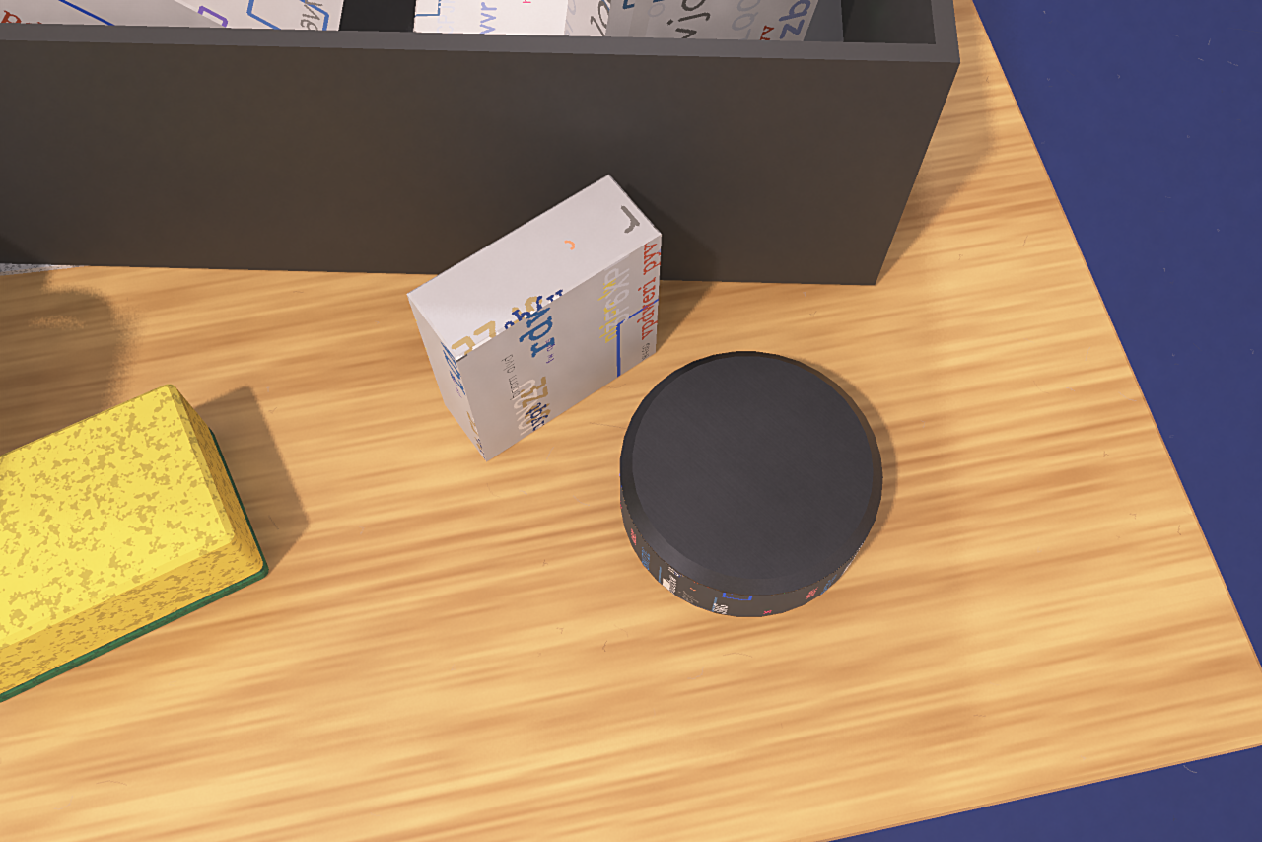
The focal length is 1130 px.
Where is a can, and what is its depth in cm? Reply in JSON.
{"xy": [748, 483], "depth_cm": 35.8}
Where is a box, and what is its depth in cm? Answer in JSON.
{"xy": [542, 315], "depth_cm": 33.9}
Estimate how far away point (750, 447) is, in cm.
36.3
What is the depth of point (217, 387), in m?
0.410
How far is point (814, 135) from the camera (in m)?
0.347
